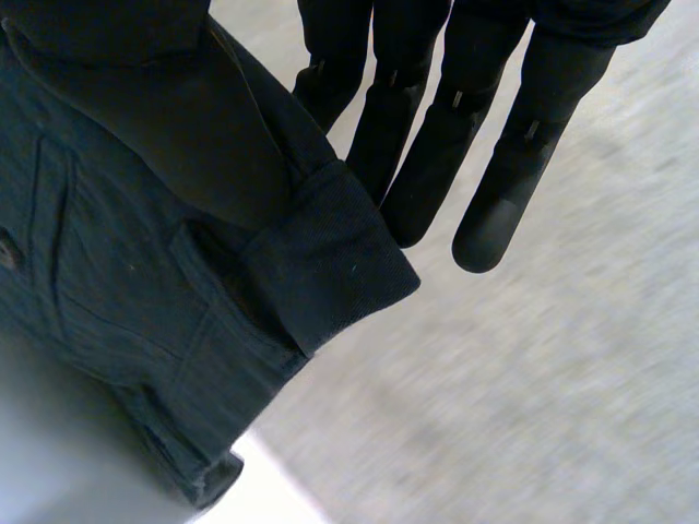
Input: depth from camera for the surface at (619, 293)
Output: I'd estimate 50.3 cm.
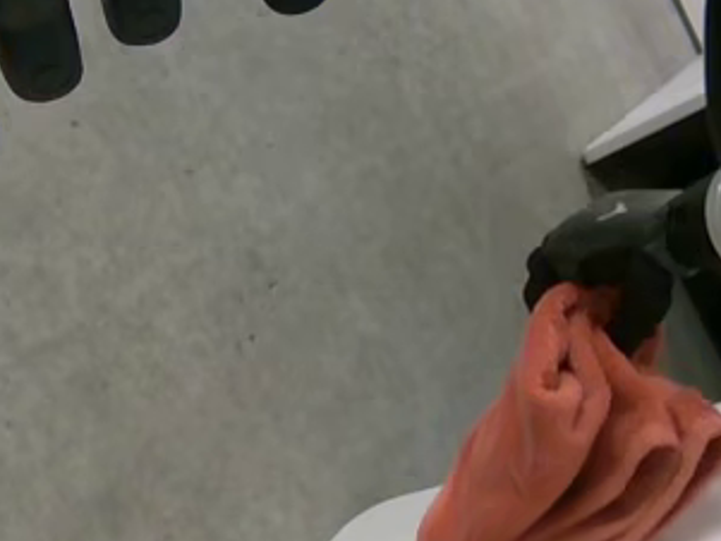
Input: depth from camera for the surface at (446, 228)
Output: I'd estimate 130.5 cm.
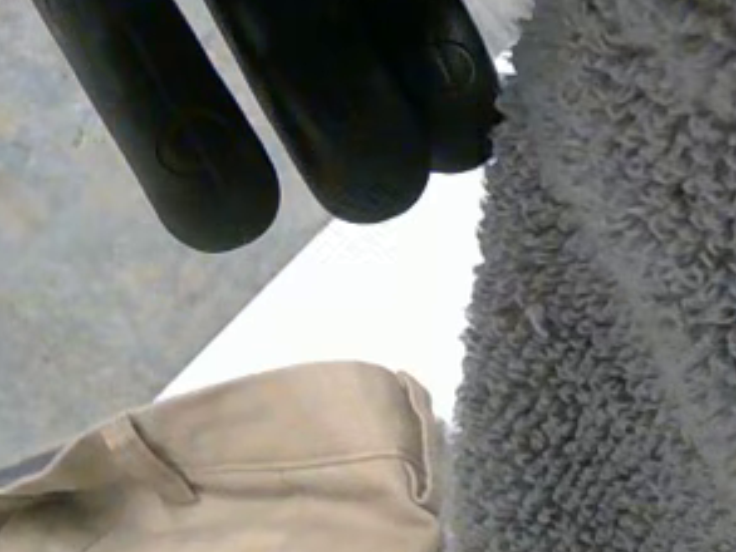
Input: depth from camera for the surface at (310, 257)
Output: I'd estimate 65.7 cm.
